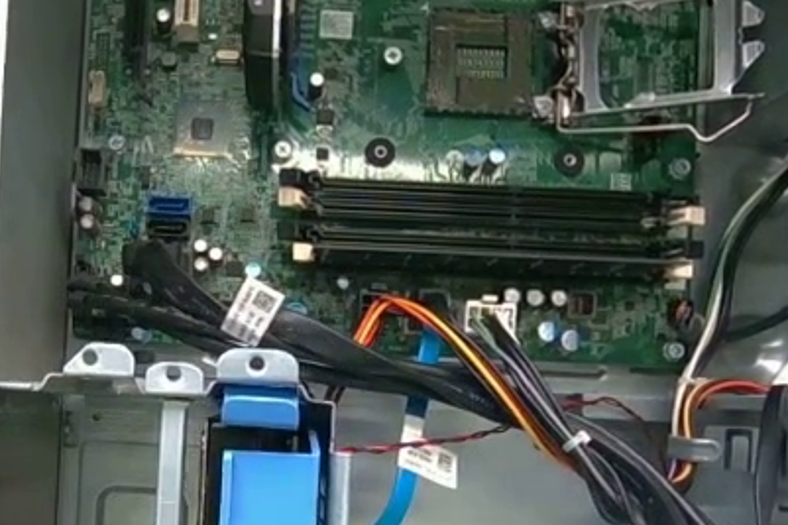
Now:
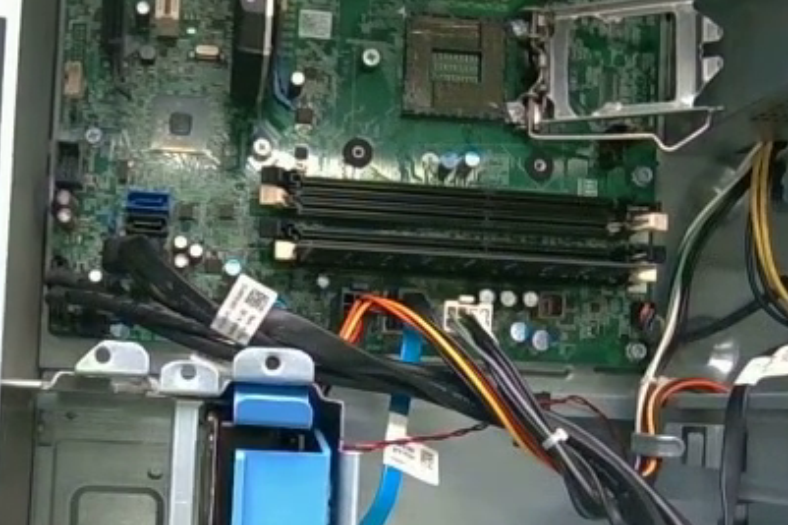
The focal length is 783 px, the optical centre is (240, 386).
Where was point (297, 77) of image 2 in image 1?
[317, 78]
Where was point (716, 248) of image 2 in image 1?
[763, 242]
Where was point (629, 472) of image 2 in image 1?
[655, 477]
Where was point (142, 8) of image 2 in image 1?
[162, 16]
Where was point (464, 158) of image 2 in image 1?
[489, 155]
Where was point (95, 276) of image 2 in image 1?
[116, 280]
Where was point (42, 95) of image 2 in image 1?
[66, 104]
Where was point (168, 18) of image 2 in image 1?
[187, 25]
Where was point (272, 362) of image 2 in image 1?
[256, 363]
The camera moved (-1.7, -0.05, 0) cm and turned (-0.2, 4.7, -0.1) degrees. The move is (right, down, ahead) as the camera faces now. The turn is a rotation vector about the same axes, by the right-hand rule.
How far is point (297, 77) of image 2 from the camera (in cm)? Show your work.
Same point in image 1: (317, 78)
Lens distortion: small
Corrected for the turn = (317, 78) rotated by (0.2, -4.7, 0.1) degrees = (253, 76)
Shift in x = 253 - 297 = -44 px
Pixels from centre = 253 - 240 = 13 px
Depth = (focal length · move right - pixels from centre · move ahead) / shift = (783 · (-1.7) - 13 · 0) / (-44) = (-1331.1 - 0) / (-44) = -1331.1 / (-44) = 30.3 cm
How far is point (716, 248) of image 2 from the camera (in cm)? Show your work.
Same point in image 1: (763, 242)
Lens distortion: small
Corrected for the turn = (763, 242) rotated by (0.2, -4.7, 0.1) degrees = (675, 247)
Shift in x = 675 - 716 = -41 px
Pixels from centre = 675 - 240 = 435 px
Depth = (focal length · move right - pixels from centre · move ahead) / shift = (783 · (-1.7) - 435 · 0) / (-41) = (-1331.1 - 0) / (-41) = -1331.1 / (-41) = 32.5 cm
